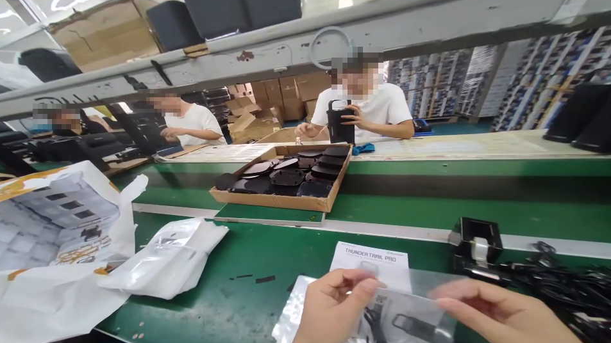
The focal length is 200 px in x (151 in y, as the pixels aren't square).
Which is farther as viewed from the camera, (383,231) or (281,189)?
(281,189)

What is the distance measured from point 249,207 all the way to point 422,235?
41.9 centimetres

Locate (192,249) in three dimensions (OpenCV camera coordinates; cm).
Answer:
(-22.6, 20.6, 38.2)

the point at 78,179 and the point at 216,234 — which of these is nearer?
the point at 216,234

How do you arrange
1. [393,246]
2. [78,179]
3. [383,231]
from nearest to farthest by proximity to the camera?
[393,246], [383,231], [78,179]

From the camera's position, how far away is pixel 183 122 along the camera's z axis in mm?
1539

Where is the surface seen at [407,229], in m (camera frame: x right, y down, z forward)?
(0.213, 0.163, 0.417)

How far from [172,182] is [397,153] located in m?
1.276

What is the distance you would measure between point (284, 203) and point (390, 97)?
2.882 feet

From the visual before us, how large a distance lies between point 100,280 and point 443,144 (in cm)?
113.3

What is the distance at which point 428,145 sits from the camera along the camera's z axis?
860 mm

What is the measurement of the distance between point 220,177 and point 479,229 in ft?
2.124

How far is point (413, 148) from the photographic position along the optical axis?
85.2 centimetres

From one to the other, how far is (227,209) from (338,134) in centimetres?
60.5

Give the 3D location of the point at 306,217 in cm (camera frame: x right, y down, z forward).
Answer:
(0.3, 14.7, 47.0)

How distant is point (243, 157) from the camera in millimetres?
1008

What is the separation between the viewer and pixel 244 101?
4581 millimetres

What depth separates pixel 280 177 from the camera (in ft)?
1.918

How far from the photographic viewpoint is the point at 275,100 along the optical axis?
499.7 centimetres

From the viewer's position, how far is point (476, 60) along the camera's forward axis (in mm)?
3055

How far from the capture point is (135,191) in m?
0.509

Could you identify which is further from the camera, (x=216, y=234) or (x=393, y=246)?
(x=216, y=234)

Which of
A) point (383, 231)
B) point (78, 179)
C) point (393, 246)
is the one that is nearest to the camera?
point (393, 246)
